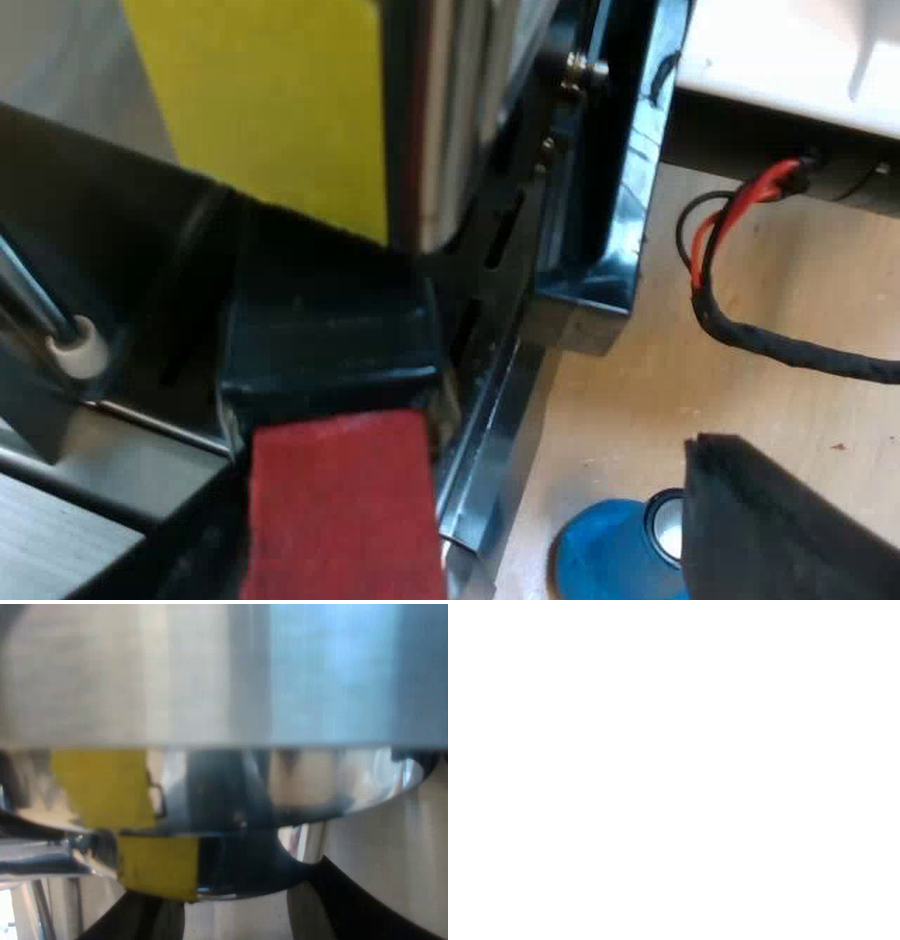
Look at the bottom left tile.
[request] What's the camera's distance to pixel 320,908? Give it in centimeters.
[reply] I'd estimate 8.1 centimeters.
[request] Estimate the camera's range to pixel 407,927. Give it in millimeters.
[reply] That's 67 millimeters.
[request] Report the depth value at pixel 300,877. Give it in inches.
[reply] I'd estimate 3.5 inches.
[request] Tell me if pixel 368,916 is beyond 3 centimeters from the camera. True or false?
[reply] true
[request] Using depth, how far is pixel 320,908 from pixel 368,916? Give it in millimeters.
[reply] My estimate is 11 millimeters.
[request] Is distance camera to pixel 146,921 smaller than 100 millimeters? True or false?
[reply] true
